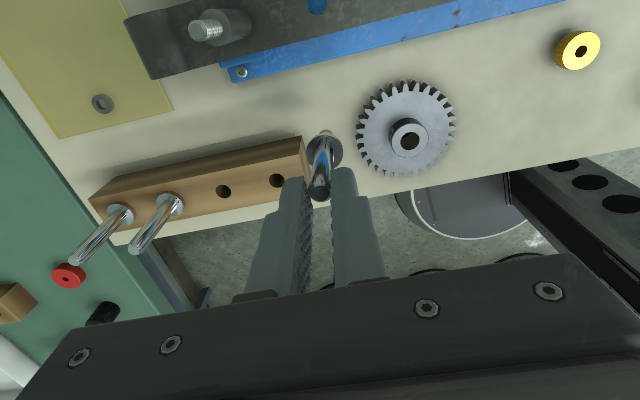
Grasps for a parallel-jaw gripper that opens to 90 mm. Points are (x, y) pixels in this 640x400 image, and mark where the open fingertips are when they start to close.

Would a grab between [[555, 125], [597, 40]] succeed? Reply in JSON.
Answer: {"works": false, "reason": "slips"}

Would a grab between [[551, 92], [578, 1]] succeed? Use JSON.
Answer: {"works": true}

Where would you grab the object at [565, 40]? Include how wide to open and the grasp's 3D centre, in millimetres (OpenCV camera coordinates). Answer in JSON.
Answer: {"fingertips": [[554, 81], [587, 15]], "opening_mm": 49, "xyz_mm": [204, -122, 257]}

